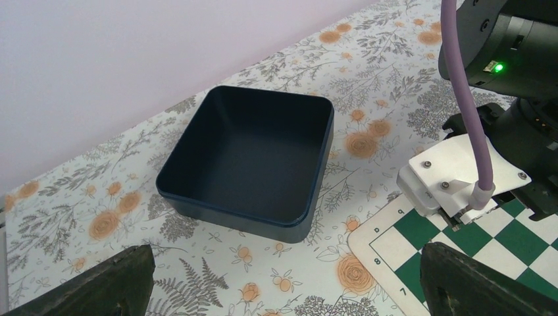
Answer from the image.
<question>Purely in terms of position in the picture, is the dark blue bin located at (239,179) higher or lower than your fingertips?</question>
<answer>In the picture, the dark blue bin located at (239,179) appears higher than the fingertips.</answer>
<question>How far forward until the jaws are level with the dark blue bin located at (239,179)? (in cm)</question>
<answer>The dark blue bin located at (239,179): 27.0 centimeters.</answer>
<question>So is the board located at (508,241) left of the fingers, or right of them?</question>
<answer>Looks like right.</answer>
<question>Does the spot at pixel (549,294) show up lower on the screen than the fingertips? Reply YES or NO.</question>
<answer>YES.</answer>
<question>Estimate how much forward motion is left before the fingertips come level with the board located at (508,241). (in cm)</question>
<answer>Around 16.7 centimeters forward.</answer>
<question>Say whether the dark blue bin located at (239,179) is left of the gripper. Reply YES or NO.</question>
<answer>YES</answer>
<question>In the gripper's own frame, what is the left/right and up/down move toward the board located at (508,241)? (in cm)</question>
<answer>To center the board located at (508,241) on the tool axis, the gripper moves 24.0 centimeters right and 13.8 centimeters down.</answer>
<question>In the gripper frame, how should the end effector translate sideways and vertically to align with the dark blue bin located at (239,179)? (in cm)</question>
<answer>Move the gripper 6.2 centimeters left and 12.1 centimeters down.</answer>
